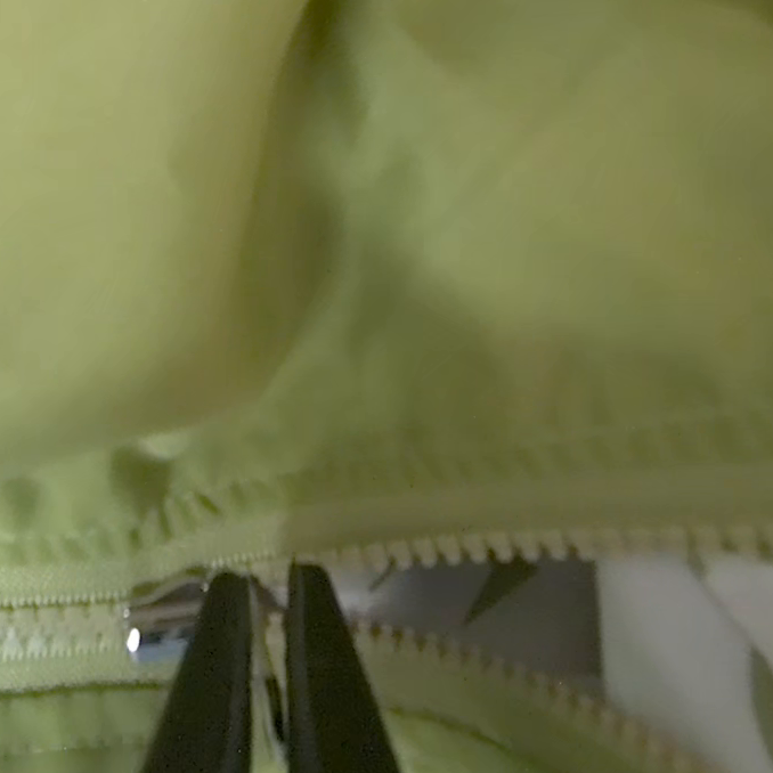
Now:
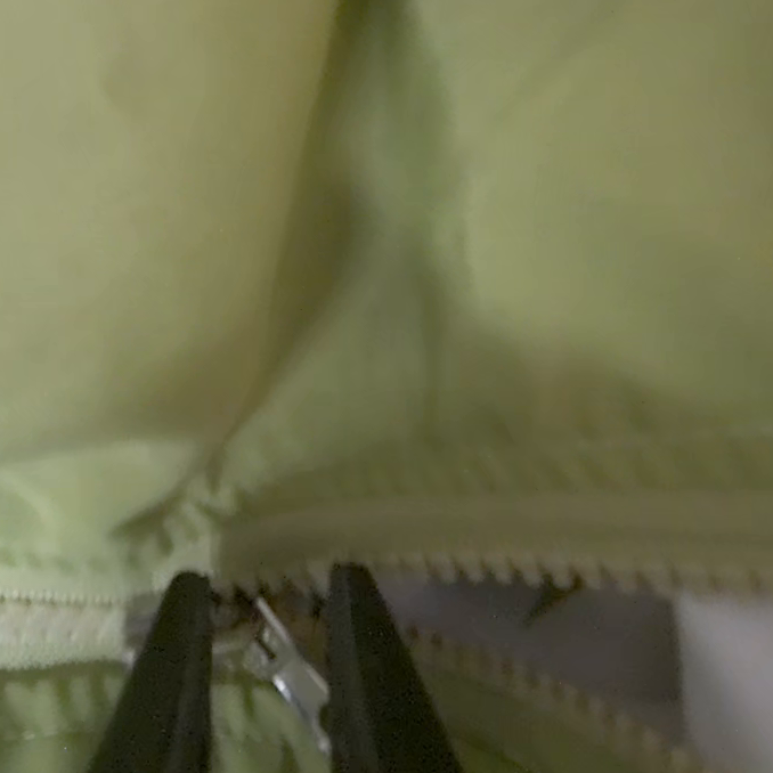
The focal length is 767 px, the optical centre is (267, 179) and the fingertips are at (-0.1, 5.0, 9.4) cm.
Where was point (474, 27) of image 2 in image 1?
[441, 119]
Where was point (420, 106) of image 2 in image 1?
[387, 167]
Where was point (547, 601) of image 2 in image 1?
[502, 587]
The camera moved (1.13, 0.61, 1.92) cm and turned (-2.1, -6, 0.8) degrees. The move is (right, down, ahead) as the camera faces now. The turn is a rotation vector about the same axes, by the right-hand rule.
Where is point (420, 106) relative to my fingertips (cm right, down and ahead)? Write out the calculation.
In image 1: (387, 167)
Lens distortion: small, but non-square pixels can throw off triangulation
Estimated depth ~ 8.9 cm
Right of the camera = (x - centre x) * depth / focal length = (420 - 267) * 8.9 / 767 = 1.8 cm
Down from the camera = (y - centre y) * depth / focal length = (106 - 179) * 8.9 / 767 = -0.8 cm
From the fingertips = (right, down, depth) - fingertips = (1.8, -0.8, 8.9) - (-0.1, 5.0, 9.4) = (1.9, -5.8, -0.5) cm
Between the fingers? no
